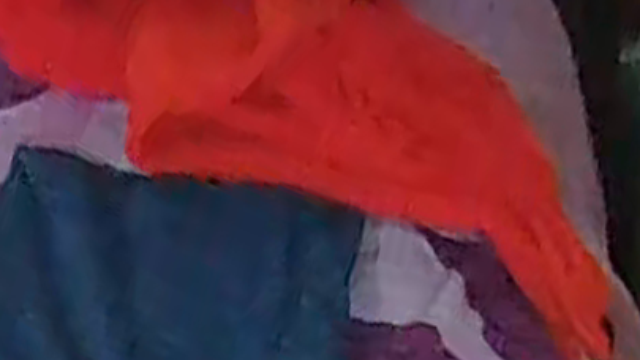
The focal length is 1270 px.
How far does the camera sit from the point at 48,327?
1.724ft

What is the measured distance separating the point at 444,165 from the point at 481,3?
275 millimetres

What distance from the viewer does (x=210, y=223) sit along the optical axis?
55.3 cm

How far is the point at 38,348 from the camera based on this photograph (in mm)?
521

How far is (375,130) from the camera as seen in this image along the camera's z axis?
602 millimetres

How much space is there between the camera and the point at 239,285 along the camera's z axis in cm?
52.9

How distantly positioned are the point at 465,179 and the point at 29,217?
0.197m

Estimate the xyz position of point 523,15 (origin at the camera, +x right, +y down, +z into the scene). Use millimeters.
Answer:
(135, -109, 836)

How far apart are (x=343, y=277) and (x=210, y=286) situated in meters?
0.058

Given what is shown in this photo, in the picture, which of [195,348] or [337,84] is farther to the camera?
[337,84]

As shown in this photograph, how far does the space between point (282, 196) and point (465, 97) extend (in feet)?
0.333

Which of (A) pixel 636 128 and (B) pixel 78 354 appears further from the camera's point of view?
(A) pixel 636 128

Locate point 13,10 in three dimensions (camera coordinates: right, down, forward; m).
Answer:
(-0.157, -0.087, 0.647)

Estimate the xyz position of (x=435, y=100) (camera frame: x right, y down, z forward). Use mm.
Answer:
(54, -38, 595)

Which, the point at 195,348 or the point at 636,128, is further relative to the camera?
the point at 636,128

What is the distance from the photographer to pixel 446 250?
0.568 metres

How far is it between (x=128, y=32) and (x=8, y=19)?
0.236ft

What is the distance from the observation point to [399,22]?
2.044ft

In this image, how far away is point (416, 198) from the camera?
57.6 centimetres

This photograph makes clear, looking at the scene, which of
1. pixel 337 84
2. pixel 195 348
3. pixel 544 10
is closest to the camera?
pixel 195 348

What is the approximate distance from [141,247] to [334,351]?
0.098 meters

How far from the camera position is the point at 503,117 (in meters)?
0.584

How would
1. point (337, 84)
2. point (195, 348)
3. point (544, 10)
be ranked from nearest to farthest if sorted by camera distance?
point (195, 348), point (337, 84), point (544, 10)
